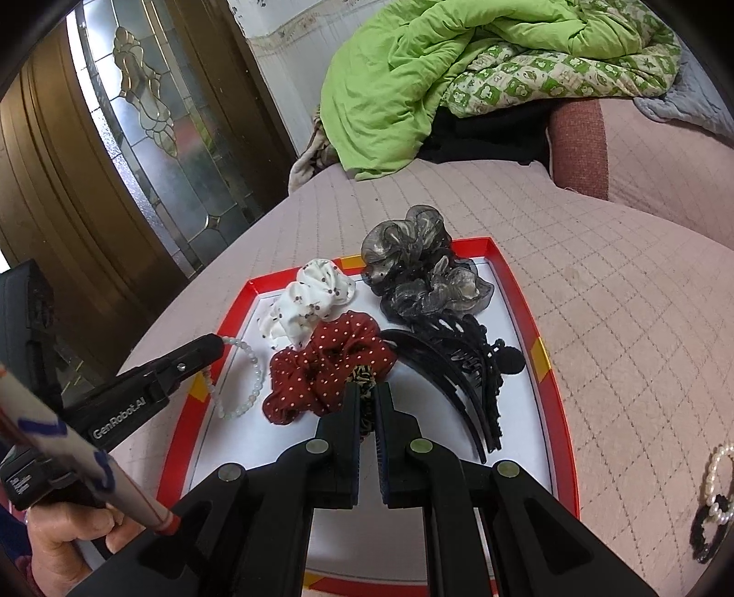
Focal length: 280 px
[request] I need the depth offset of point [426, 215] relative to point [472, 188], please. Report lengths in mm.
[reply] -147
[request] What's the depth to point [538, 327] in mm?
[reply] 193
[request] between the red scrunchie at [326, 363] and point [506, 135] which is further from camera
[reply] point [506, 135]
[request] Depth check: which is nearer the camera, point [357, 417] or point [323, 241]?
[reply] point [357, 417]
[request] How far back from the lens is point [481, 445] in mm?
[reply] 138
